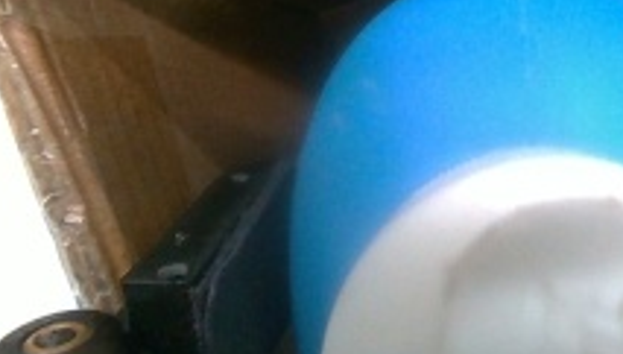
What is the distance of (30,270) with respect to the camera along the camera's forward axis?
29.9 cm

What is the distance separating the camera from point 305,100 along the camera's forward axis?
0.596ft

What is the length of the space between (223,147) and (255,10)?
0.178 feet

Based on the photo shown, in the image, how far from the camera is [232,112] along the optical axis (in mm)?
130

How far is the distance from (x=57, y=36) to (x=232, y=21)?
0.061m

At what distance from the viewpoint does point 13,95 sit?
0.080 meters

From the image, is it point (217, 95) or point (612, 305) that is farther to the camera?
point (217, 95)

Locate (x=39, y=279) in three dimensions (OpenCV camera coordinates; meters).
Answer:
(-0.113, 0.043, 0.298)

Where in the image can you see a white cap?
(519, 247)

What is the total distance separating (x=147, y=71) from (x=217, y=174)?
19mm

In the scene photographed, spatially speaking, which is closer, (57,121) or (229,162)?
(57,121)

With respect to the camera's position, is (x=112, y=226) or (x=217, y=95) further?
(x=217, y=95)

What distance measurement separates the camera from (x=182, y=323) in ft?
0.225

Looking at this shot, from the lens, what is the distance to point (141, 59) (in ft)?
0.337

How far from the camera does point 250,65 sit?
147mm

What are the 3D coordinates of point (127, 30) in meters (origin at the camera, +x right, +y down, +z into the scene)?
(-0.027, -0.022, 0.100)

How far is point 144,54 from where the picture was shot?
0.104m

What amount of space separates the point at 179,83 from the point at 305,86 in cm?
7.5
